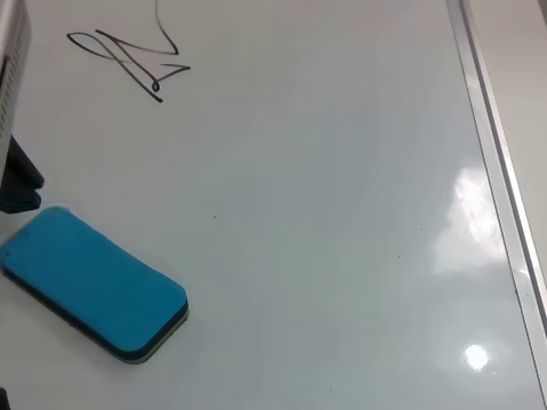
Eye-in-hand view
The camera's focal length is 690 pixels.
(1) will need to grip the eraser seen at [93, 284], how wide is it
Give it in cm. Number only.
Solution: 5.2
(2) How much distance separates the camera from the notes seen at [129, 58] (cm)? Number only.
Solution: 53.3
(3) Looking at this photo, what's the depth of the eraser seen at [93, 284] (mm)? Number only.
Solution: 392
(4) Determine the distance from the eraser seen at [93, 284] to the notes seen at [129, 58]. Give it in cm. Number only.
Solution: 22.3
